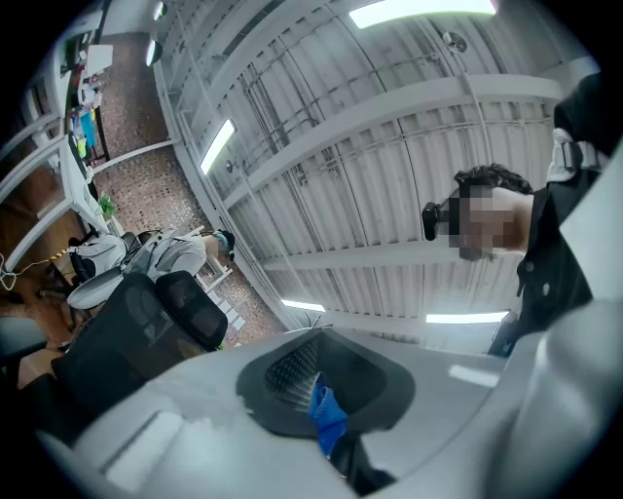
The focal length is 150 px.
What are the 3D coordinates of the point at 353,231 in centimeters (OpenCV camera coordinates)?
(54.1, -28.5, 201.6)

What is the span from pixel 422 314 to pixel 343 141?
296.3 cm

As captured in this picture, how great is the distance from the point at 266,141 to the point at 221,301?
3.011m

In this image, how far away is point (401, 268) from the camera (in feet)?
6.373

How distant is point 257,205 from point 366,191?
1621 mm

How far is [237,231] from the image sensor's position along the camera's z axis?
2754 mm

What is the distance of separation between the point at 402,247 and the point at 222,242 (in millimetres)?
1934

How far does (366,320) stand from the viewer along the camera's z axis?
2829 mm

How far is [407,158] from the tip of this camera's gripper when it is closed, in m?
1.812

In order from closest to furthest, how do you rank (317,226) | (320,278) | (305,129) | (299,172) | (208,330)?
(208,330), (305,129), (299,172), (317,226), (320,278)

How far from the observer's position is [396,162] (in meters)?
1.321

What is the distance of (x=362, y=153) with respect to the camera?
142.8cm

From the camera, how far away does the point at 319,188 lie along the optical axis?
6.243 ft

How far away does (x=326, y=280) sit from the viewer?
285.9cm

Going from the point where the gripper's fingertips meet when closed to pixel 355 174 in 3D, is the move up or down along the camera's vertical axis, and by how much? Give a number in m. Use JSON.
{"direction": "up", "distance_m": 0.965}

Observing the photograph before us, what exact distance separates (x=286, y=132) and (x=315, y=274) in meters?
2.446

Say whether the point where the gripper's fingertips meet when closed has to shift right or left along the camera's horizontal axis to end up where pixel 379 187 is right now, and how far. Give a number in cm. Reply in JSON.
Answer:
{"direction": "right", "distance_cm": 73.4}

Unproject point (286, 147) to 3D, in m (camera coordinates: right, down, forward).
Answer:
(-0.321, -1.171, 1.438)

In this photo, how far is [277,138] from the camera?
172.4 cm

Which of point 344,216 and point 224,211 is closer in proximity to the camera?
point 344,216

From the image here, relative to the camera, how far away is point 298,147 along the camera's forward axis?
1388 millimetres

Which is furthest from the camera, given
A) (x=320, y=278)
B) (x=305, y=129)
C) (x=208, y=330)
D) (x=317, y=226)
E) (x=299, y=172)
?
(x=320, y=278)

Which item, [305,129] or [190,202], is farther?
[190,202]

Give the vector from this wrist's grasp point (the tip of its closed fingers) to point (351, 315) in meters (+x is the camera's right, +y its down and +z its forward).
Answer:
(0.801, 1.353, 2.946)

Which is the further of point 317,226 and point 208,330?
point 317,226

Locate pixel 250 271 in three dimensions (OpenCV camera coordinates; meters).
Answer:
(-1.519, 0.464, 3.282)

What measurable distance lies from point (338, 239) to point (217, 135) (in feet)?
7.397
